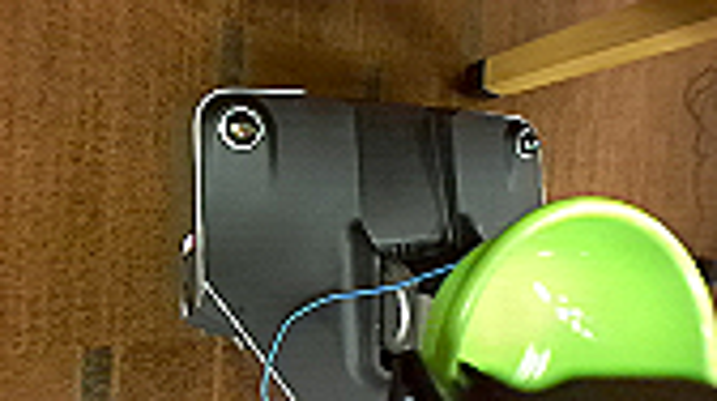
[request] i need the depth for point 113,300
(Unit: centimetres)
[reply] Maybe 69.0 cm.
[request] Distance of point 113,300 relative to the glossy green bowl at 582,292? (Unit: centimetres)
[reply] My estimate is 76.3 cm.
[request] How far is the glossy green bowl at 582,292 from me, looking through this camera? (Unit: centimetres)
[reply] Its depth is about 15.9 cm.
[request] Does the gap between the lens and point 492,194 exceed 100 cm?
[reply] Nope
